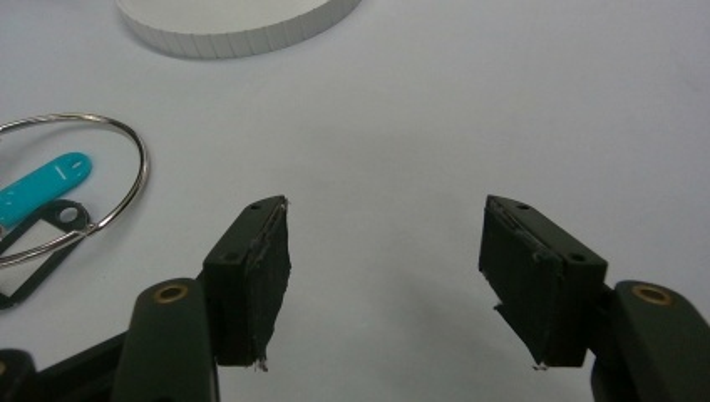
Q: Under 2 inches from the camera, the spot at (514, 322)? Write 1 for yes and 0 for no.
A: 0
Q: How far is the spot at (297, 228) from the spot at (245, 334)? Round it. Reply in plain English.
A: It's about 4 inches.
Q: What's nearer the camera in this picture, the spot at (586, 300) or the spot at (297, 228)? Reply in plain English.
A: Closer: the spot at (586, 300)
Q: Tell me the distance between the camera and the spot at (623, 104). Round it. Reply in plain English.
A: The spot at (623, 104) sits about 7 inches away.
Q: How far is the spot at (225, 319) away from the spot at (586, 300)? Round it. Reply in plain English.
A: The distance is about 3 inches.
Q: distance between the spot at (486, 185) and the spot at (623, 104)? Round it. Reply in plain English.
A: About 3 inches.
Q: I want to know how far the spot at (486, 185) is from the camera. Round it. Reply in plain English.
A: Maybe 6 inches.
